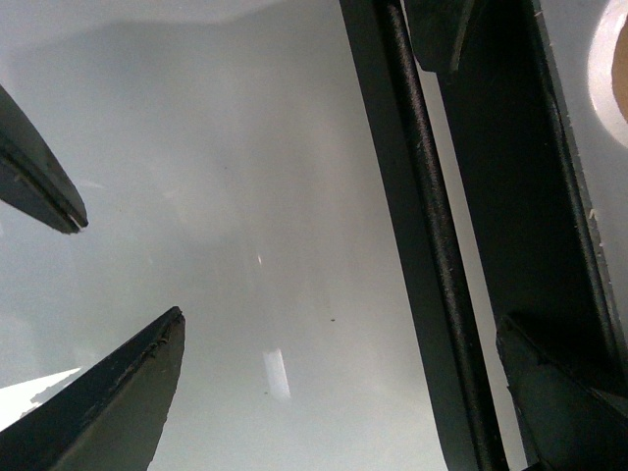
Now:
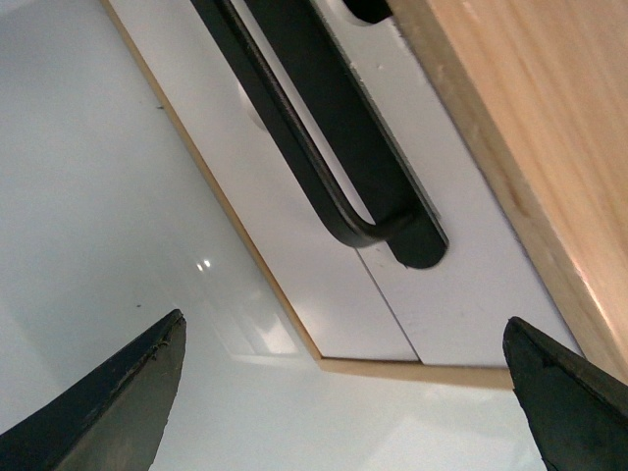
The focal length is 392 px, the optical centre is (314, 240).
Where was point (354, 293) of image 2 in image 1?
hidden
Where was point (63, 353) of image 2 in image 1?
[228, 340]
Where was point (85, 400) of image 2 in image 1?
on the gripper
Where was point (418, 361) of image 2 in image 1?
out of view
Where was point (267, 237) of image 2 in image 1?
hidden
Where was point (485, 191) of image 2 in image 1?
out of view
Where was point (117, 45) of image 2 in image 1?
[341, 31]
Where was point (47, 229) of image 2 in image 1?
[241, 208]
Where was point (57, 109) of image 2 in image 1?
[276, 87]
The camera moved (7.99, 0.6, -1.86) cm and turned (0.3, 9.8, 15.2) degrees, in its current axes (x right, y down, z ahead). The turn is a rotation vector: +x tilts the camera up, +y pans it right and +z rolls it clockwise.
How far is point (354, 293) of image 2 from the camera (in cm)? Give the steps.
Same point in image 1: hidden, so can't triangulate
Depth by eye ≈ 21.6 cm
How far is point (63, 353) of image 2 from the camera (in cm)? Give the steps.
Same point in image 1: (228, 340)
Lens distortion: small
With the camera's turn undone = (228, 340) rotated by (-0.3, -9.8, -15.2) degrees = (187, 376)
Disparity in x = 187 - 63 = 124 px
Pixels from centre = 187 - 314 = -127 px
Depth = (focal length * move right - pixels from centre * move ahead) / disparity = (392 * 7.99 - (-127) * (-1.86)) / 124 = (3132.08 - 236.22) / 124 = 2895.86 / 124 = 23.4 cm
